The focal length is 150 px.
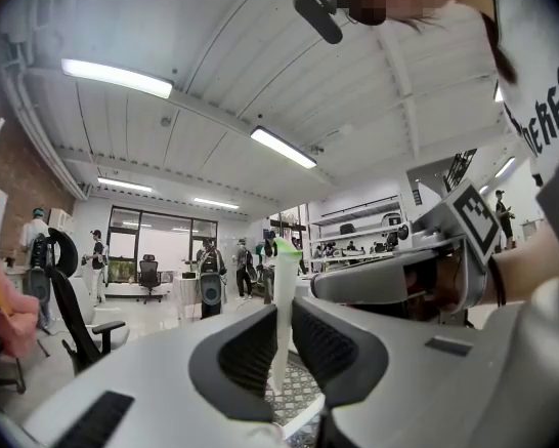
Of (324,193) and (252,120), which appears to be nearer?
(252,120)

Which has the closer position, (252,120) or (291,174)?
(252,120)

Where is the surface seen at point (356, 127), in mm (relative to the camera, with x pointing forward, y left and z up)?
(1775, -1038, 1301)

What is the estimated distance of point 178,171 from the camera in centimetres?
244.2

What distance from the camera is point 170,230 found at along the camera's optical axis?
11.234 feet

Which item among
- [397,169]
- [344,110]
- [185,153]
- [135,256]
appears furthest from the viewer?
[135,256]

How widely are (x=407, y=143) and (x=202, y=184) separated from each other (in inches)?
147.46

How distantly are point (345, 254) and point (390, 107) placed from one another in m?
2.405

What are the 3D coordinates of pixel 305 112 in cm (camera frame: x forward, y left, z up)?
(157.7, -30.5, 130.6)

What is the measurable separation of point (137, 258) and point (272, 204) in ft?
11.777

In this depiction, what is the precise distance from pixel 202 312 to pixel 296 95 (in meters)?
2.932

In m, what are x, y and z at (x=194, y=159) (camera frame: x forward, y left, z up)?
(2.212, 1.375, 1.050)

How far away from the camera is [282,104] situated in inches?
57.39

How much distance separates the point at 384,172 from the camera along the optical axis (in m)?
2.514

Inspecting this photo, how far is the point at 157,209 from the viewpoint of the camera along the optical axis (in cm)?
324.1

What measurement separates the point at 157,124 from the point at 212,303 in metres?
2.392

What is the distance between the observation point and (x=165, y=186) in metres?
2.689

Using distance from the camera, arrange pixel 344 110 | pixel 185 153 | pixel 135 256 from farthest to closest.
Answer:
pixel 135 256
pixel 185 153
pixel 344 110

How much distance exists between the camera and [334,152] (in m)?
2.316

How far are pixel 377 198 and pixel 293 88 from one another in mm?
3917

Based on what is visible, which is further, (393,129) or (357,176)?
(357,176)

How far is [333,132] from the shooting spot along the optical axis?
1879mm

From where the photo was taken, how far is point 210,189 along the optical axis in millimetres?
2949
